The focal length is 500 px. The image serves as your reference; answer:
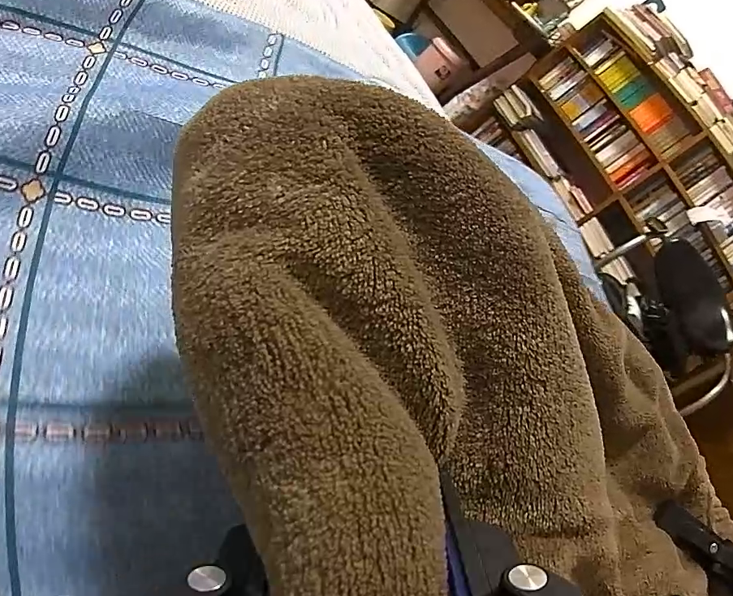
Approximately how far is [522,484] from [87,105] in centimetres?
30.3

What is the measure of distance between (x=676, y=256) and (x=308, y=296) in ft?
5.688

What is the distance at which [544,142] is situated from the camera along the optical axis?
227.1cm

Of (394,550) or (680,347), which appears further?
(680,347)

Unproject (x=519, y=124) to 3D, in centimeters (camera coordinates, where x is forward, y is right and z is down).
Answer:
(224.9, 73.1, -85.1)

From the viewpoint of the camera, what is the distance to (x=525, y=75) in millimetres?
2259

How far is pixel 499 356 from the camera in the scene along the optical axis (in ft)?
0.463

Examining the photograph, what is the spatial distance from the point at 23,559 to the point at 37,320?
10.5 centimetres

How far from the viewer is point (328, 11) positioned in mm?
1248

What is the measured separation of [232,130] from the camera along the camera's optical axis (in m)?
0.143

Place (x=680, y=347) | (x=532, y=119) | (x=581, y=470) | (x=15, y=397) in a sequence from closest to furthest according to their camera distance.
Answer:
(x=581, y=470) < (x=15, y=397) < (x=680, y=347) < (x=532, y=119)

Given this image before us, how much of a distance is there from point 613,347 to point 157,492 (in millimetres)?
205

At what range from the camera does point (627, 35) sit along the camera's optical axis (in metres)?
1.865

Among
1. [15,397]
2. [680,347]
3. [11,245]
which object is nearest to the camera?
[15,397]

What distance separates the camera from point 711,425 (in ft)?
5.795

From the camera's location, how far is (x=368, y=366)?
115mm

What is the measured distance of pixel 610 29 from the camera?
197.9 centimetres

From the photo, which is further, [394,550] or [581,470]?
[581,470]

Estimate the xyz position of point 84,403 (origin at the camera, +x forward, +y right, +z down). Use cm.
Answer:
(18.7, -12.1, 4.2)

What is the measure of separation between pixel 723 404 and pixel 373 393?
227.6 centimetres

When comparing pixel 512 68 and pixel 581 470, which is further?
pixel 512 68

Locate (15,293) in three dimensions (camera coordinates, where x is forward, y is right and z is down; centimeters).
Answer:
(18.9, -16.1, -0.7)

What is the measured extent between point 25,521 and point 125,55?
11.59 inches
